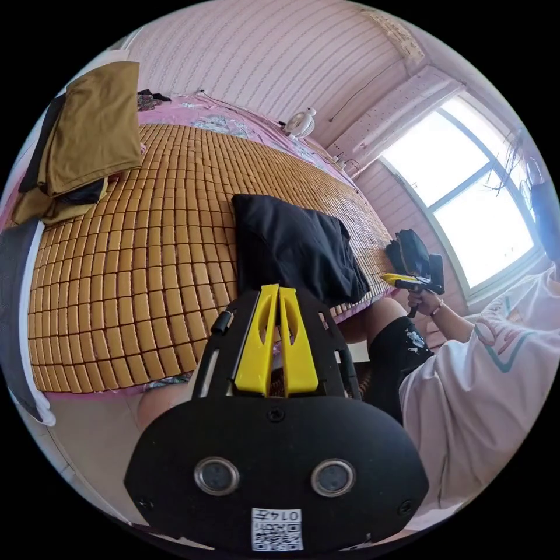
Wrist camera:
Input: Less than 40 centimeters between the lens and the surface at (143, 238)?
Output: yes
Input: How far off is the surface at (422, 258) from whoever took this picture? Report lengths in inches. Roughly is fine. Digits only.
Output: 28
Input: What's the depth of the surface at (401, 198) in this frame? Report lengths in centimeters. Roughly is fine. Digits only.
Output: 141
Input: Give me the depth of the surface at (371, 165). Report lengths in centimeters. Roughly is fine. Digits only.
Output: 154
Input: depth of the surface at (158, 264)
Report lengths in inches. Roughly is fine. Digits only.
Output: 9
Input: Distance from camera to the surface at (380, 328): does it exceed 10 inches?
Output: yes
